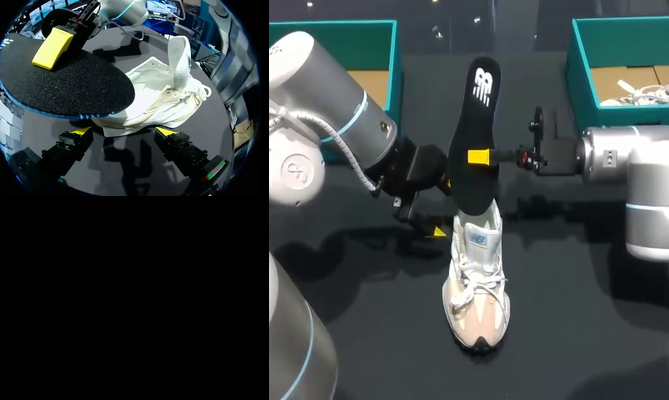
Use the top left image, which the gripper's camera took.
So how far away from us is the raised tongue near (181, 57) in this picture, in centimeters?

6.8 centimeters

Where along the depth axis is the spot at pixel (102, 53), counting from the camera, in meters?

0.352 meters

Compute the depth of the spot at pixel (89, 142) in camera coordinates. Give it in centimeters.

8.9 centimeters

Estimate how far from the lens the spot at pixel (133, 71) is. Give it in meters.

0.138 meters

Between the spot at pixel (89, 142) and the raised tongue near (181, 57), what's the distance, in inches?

5.6 inches

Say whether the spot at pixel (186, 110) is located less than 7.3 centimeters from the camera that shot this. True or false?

false

